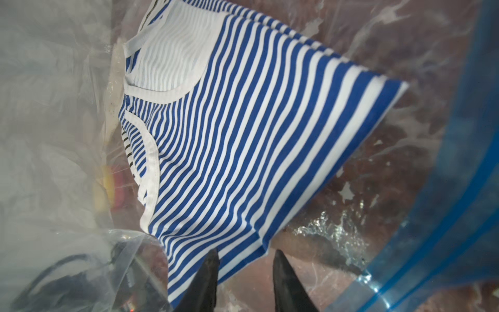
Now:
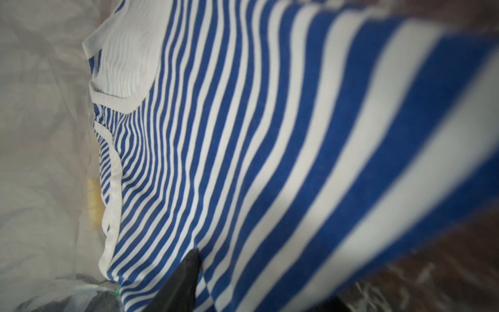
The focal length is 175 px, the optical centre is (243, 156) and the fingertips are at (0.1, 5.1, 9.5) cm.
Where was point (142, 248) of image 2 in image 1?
[179, 206]
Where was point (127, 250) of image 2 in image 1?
[166, 209]
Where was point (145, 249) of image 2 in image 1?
[182, 207]
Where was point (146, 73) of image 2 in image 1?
[192, 73]
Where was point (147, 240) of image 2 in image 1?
[183, 200]
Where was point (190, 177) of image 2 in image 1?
[227, 146]
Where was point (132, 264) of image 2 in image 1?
[171, 218]
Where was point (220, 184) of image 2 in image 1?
[250, 150]
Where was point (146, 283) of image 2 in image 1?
[184, 230]
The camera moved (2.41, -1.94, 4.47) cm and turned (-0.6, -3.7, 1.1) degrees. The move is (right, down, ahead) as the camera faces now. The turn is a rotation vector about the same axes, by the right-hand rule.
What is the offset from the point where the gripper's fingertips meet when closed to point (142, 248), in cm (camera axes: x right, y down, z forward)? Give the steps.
Same point in image 1: (179, 206)
Lens distortion: small
Corrected for the turn = (179, 206) rotated by (0.6, 3.7, -1.1) degrees = (193, 204)
Parallax in x = 193 - 142 = 51 px
Pixels from centre = 193 - 243 = -50 px
Depth = (focal length * move right - pixels from centre * move ahead) / parallax = (175 * 2.41 - (-50) * 4.47) / 51 = (421.75 - (-223.5)) / 51 = 645.25 / 51 = 12.7 cm
Right of the camera ~ -7.3 cm
Down from the camera ~ 6.2 cm
From the fingertips = (right, down, depth) - fingertips = (-7.3, 6.2, 12.7) - (0.1, 5.1, 9.5) = (-7.4, 1.1, 3.2) cm
Is that point where the fingertips would close? no
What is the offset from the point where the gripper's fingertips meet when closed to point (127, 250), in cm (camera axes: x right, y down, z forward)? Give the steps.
Same point in image 1: (166, 209)
Lens distortion: small
Corrected for the turn = (166, 209) rotated by (0.6, 3.7, -1.1) degrees = (180, 207)
Parallax in x = 180 - 127 = 53 px
Pixels from centre = 180 - 243 = -63 px
Depth = (focal length * move right - pixels from centre * move ahead) / parallax = (175 * 2.41 - (-63) * 4.47) / 53 = (421.75 - (-281.61)) / 53 = 703.36 / 53 = 13.3 cm
Right of the camera ~ -8.8 cm
Down from the camera ~ 6.6 cm
From the fingertips = (right, down, depth) - fingertips = (-8.8, 6.6, 13.3) - (0.1, 5.1, 9.5) = (-8.9, 1.5, 3.8) cm
Is that point where the fingertips would close? no
